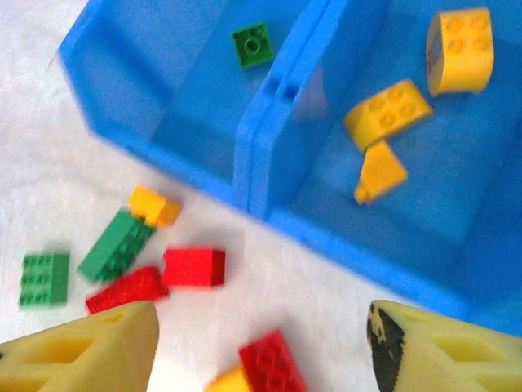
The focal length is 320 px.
Query: Which side of the image would the blue tray seen at x=439, y=241 move toward on its way to the green brick seen at x=112, y=253, the left or the right?
Result: left
Query: Looking at this image, would you say the yellow-orange lego seen at x=459, y=42 sits more than 130 mm from the gripper's fingertips in a direct line?
Result: Yep
Query: Measured against the green brick seen at x=112, y=253, does the green lego seen at x=253, y=45 sit left or right in the frame?
Result: right
Query: In the image, should the green lego seen at x=253, y=45 move up or down to reach the blue tray seen at x=439, y=241?
Result: down
Query: To drag the green lego seen at x=253, y=45 across to the green brick seen at x=112, y=253, does it go up or down in the image?
Result: down
